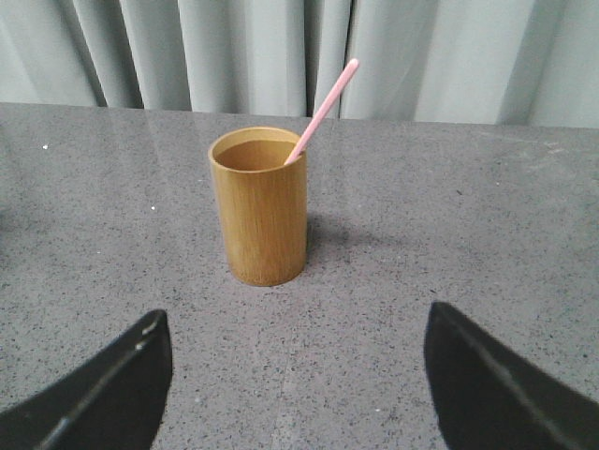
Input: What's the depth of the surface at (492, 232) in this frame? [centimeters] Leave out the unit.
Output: 49.5
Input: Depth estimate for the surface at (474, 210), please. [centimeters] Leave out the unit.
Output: 52.8
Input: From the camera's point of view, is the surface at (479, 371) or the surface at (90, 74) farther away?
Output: surface at (90, 74)
